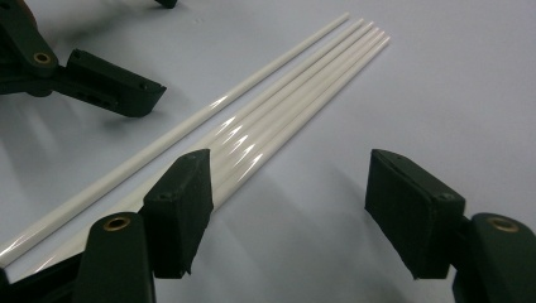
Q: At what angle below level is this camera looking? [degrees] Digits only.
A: 60
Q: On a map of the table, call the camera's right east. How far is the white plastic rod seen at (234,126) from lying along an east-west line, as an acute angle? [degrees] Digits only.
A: 41
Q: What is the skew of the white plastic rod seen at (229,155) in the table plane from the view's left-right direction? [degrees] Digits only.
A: 44
